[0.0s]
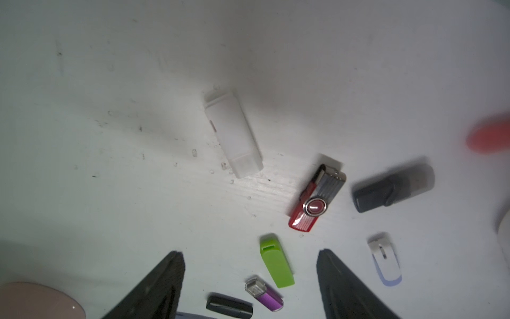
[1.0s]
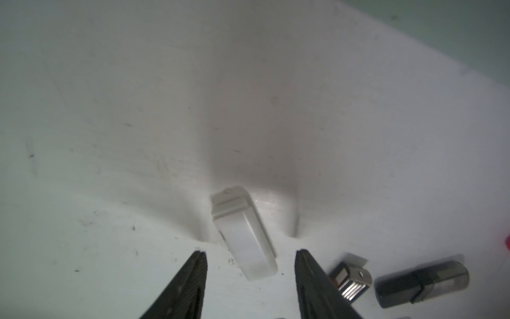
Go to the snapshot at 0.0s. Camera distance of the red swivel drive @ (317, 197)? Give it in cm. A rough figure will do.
13 centimetres

